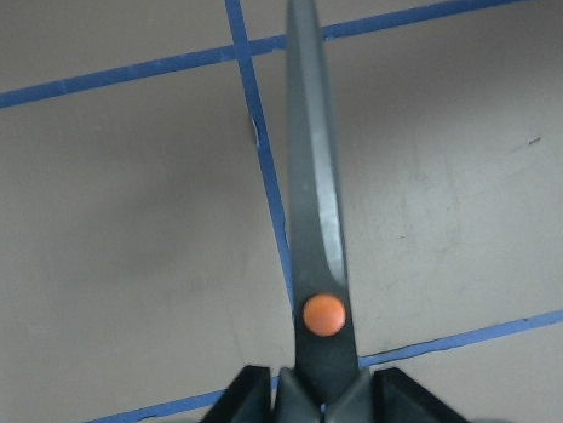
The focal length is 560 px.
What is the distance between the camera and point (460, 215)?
0.416 metres

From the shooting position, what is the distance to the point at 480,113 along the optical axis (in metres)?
0.408

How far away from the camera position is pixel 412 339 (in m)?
0.424

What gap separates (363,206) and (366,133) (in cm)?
5.2

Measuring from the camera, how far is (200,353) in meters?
0.411

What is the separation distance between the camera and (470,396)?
17.08 inches

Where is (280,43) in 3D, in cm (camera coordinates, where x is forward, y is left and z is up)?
(38.9, 0.1, 11.5)

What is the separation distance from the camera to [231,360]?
0.413m

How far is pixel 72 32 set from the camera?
1.237ft

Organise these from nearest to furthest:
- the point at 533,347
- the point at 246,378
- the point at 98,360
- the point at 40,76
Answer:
the point at 246,378
the point at 40,76
the point at 98,360
the point at 533,347

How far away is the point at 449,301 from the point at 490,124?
0.440 ft

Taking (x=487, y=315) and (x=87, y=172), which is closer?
(x=87, y=172)

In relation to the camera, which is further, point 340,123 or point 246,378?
point 340,123

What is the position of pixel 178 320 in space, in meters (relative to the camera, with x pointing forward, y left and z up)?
(0.407, 0.075, -0.080)

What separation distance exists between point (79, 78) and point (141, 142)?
0.191ft

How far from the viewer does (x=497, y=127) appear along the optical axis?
41.0cm

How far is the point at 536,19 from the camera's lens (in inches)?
15.88

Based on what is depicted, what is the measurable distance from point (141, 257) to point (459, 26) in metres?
0.278

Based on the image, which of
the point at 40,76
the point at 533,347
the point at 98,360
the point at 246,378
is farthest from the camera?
the point at 533,347

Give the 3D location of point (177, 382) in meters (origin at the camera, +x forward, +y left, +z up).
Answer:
(0.412, 0.077, -0.127)

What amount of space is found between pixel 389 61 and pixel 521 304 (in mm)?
210

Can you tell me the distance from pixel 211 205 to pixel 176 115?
6.7 cm

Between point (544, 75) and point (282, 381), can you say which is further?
point (544, 75)
